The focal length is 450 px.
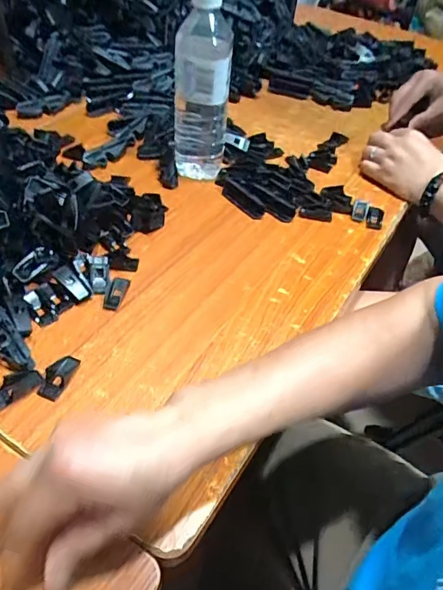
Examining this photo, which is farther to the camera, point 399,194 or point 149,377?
point 399,194

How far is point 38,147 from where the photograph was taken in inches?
24.14

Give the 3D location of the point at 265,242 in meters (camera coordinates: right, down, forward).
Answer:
(0.052, -0.061, 0.531)

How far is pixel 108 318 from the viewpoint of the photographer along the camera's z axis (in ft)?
1.429

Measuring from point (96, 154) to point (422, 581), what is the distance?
57.8 cm

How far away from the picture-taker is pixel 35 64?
0.758m

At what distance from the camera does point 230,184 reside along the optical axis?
1.904 feet

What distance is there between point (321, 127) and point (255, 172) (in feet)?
0.671

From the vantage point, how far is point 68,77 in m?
0.718

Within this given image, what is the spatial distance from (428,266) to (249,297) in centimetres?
95.0

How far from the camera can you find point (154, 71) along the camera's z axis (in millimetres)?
784

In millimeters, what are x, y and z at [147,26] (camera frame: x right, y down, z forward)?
(-133, -483, 840)

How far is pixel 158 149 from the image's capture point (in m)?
0.641

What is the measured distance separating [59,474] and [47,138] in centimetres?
50.8

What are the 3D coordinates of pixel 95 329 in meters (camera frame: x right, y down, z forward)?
(-0.120, 0.034, 0.426)

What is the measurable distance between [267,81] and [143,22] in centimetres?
25.0

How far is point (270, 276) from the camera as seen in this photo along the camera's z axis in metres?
0.495

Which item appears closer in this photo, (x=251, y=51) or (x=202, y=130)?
(x=202, y=130)

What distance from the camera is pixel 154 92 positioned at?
2.465ft

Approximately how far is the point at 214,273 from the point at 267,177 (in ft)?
0.642

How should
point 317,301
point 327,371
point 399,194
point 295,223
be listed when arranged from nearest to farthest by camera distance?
1. point 327,371
2. point 317,301
3. point 295,223
4. point 399,194

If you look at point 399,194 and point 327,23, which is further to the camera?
point 327,23

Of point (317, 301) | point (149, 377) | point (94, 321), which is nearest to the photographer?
point (149, 377)
